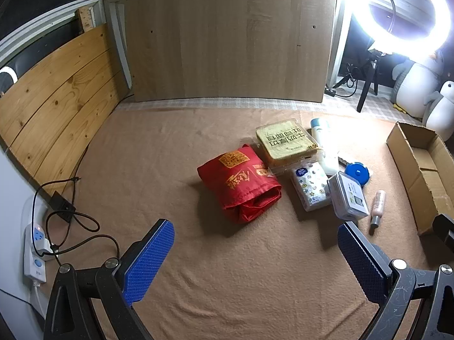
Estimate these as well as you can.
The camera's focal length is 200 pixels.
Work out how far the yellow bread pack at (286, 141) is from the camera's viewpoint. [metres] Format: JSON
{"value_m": 0.335}

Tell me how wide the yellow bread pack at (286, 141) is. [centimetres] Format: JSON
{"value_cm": 9.3}

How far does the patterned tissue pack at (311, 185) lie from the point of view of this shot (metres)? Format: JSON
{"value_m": 0.300}

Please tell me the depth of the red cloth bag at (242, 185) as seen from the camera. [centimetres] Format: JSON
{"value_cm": 27.8}

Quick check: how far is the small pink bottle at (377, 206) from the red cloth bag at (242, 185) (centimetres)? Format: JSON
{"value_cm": 22.9}

